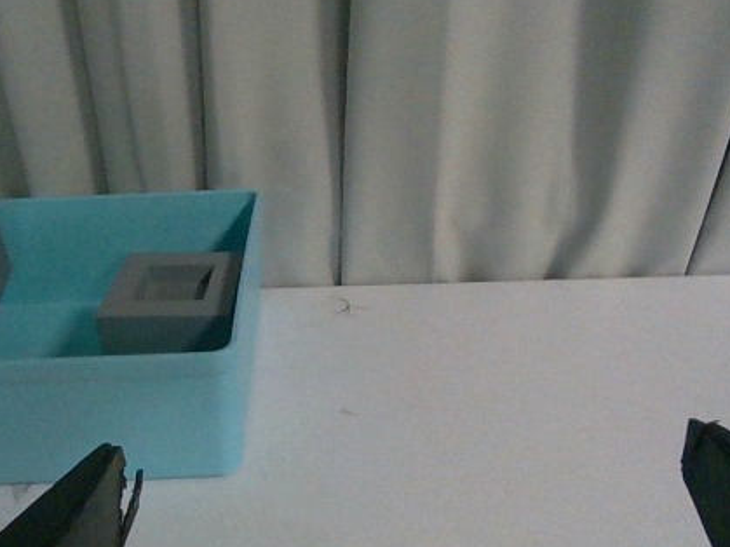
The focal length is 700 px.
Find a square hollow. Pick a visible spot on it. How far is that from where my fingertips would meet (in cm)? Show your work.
Where the fingertips would meet: at (376, 449), depth ≈ 10.0 cm
Square hollow: at (171, 302), depth ≈ 46.5 cm
Ahead = object depth - fingertip depth = 46.5 - 10.0 = 36.5 cm
Right of the fingertips ≈ -10.8 cm
Down from the fingertips ≈ -1.7 cm
Total distance = √(ahead² + right² + down²) = √(36.5² + (-10.8)² + (-1.7)²) = 38.1 cm
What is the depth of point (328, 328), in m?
0.58
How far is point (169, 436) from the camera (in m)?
0.42
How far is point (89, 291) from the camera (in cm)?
61.8
